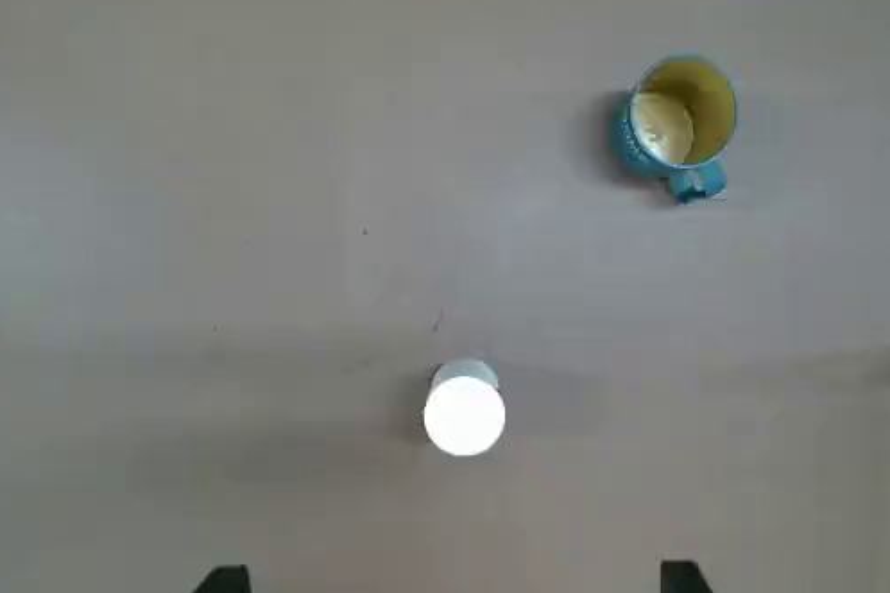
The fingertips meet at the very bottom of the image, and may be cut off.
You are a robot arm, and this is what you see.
how far in front of the tool tip is the white lid at (464, 414), along the approach
No need to be exact. Write numbers in words.
Thirty-three centimetres.

